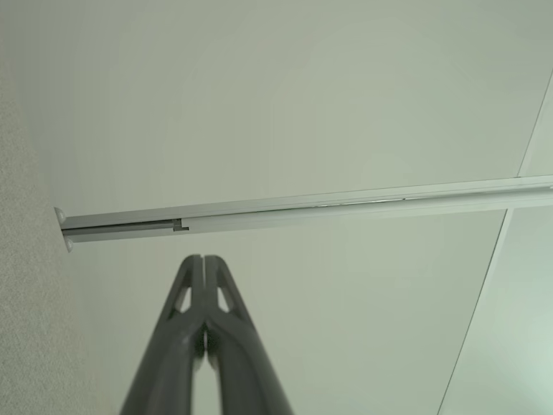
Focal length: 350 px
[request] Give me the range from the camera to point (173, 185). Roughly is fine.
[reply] 71 cm
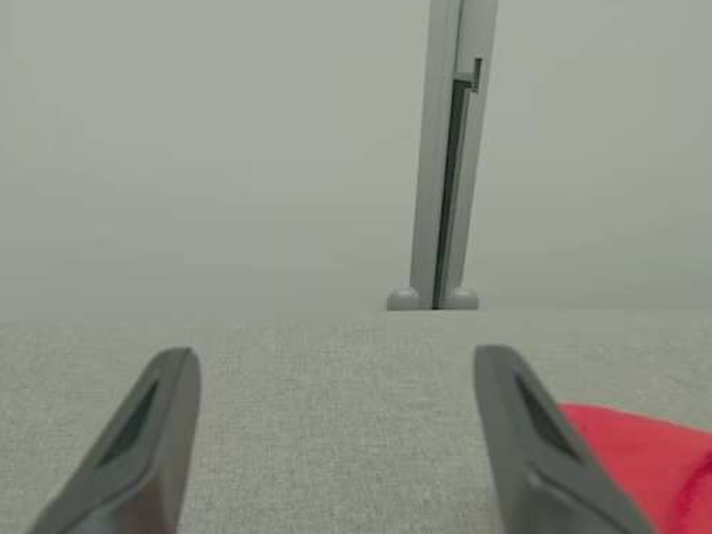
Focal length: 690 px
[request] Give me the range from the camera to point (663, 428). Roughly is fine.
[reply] 26 cm
